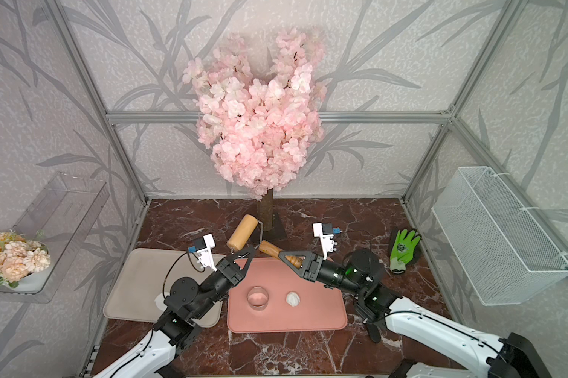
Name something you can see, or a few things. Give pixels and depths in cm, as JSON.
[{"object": "white dough ball", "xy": [292, 299], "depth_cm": 89.9}, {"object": "white wire mesh basket", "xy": [509, 260], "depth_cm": 62.1}, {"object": "peach artificial flower bouquet", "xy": [9, 258], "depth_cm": 50.2}, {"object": "round metal cutter ring", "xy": [257, 296], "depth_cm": 92.7}, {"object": "artificial cherry blossom tree", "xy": [258, 131], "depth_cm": 64.2}]
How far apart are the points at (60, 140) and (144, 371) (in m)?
0.67
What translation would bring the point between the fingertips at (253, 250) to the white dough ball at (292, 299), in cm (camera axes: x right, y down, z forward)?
12.0, 18.1, 21.1
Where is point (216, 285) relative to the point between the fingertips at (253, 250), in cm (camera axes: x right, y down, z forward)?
-8.1, 7.3, -6.2
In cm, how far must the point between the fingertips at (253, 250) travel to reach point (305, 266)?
13.4
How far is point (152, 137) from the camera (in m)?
1.04
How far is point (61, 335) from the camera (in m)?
0.79
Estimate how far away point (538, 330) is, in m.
0.69
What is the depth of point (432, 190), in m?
1.11
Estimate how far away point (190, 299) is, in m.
0.54
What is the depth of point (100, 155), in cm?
96.3
